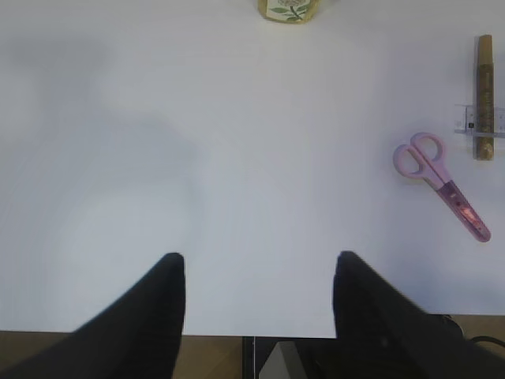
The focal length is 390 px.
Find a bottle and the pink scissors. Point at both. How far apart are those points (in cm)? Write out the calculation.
Bottle: at (282, 11), depth ≈ 38.0 cm
Pink scissors: at (432, 170), depth ≈ 39.2 cm
Difference in the image plane ≈ 21.5 cm
Depth difference = 39.2 - 38.0 = 1.2 cm
Distance = sqrt(difference in the image plane^2 + depth difference^2) = sqrt(21.5^2 + 1.2^2) = 21.5 cm
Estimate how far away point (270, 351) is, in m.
1.087
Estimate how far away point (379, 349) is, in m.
0.084
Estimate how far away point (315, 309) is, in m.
0.379
